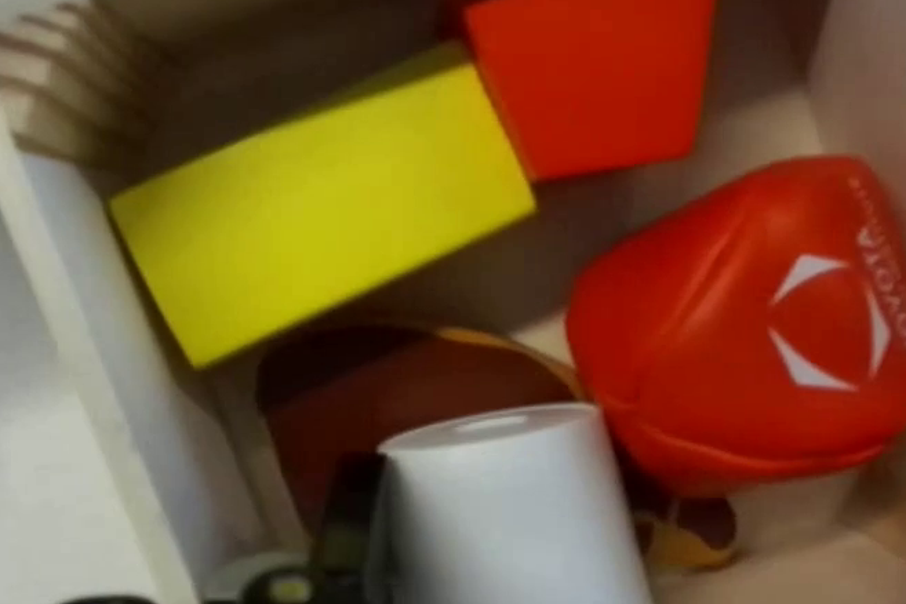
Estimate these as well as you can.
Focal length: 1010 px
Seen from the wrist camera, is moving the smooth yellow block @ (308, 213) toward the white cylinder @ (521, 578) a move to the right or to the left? Right
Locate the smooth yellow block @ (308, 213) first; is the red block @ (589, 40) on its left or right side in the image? Right
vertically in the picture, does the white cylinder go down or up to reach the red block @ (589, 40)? Up
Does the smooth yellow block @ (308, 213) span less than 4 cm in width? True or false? True
